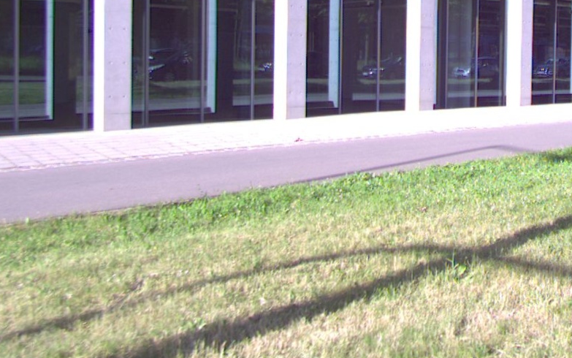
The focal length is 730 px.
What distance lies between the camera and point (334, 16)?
809 inches

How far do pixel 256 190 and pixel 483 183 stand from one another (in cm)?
259

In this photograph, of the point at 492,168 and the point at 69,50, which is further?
the point at 69,50

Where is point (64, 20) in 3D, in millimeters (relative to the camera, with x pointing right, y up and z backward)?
(-4767, 3397, -16784)

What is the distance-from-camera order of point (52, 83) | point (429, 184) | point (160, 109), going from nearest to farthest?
point (429, 184) < point (52, 83) < point (160, 109)

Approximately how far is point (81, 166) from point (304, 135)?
4.09 metres

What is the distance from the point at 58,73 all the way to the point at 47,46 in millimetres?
1716

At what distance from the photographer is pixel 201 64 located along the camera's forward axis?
66.3ft

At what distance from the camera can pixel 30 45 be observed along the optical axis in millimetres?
15115

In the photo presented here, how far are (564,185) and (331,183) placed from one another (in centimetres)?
268

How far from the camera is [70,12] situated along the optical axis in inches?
663

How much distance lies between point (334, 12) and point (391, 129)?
7531mm

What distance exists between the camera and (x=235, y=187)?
8.88m

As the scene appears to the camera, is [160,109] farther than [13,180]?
Yes

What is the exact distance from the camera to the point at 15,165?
414 inches

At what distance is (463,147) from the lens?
1175 centimetres

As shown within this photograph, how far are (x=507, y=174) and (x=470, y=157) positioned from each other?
1489 mm

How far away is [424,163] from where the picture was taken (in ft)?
33.7

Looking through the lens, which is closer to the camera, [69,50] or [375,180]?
[375,180]

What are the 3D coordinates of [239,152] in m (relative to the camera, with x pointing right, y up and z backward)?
(-0.66, 0.41, -11.43)

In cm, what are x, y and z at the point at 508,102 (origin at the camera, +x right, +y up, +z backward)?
(620, 199, -1959)

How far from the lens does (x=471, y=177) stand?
331 inches

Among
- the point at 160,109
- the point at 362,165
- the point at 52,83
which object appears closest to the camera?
the point at 362,165
